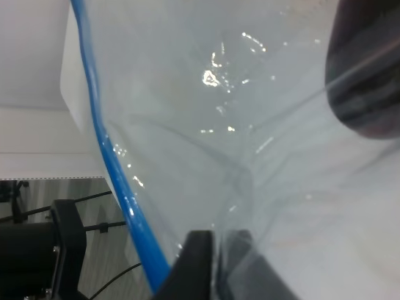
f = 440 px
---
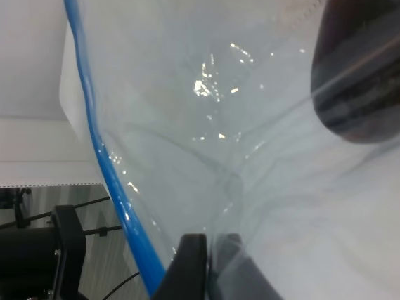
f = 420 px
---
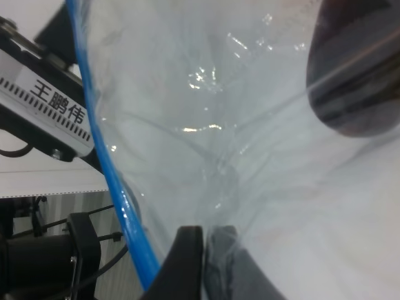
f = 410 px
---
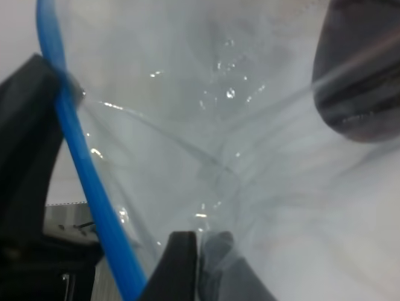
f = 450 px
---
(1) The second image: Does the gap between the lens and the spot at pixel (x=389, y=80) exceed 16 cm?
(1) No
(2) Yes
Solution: (2) Yes
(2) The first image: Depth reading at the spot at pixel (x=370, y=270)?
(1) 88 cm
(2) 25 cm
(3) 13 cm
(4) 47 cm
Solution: (2) 25 cm
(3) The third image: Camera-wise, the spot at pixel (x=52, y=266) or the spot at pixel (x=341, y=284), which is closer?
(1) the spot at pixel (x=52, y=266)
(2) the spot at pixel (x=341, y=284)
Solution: (1) the spot at pixel (x=52, y=266)
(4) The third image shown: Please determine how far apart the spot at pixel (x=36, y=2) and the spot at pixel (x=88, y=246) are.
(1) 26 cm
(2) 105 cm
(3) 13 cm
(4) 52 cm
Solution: (4) 52 cm
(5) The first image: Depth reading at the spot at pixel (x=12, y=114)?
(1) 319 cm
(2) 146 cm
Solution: (2) 146 cm
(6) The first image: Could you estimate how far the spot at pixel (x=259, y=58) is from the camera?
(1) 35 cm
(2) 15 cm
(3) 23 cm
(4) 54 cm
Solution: (1) 35 cm
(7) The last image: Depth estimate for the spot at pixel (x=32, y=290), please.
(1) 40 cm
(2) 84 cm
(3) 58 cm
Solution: (3) 58 cm
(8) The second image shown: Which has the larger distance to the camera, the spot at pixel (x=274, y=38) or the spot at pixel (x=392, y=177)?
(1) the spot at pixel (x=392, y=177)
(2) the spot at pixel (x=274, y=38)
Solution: (2) the spot at pixel (x=274, y=38)
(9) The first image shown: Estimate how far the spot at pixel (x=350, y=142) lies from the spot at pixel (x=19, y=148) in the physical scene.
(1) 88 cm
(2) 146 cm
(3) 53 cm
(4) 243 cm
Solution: (2) 146 cm
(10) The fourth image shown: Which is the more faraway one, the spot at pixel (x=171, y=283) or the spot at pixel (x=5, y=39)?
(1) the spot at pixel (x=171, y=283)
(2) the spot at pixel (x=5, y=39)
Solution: (2) the spot at pixel (x=5, y=39)
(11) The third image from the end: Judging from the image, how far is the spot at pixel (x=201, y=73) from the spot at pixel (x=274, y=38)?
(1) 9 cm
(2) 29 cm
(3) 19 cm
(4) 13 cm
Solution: (1) 9 cm
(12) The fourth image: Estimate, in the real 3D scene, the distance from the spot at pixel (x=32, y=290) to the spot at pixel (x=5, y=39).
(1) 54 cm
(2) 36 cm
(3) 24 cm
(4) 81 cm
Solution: (1) 54 cm
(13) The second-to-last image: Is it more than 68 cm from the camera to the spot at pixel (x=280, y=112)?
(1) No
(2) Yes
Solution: (1) No
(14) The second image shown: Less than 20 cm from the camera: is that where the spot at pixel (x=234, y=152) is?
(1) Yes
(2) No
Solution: (2) No
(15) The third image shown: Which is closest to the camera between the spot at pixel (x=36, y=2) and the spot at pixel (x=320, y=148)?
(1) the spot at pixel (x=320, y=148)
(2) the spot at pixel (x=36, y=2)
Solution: (1) the spot at pixel (x=320, y=148)
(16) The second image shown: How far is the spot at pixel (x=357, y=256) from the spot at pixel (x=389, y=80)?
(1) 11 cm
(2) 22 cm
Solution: (1) 11 cm
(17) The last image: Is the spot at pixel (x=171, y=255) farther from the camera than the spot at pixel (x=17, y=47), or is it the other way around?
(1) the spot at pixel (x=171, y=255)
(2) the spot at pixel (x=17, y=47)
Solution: (2) the spot at pixel (x=17, y=47)
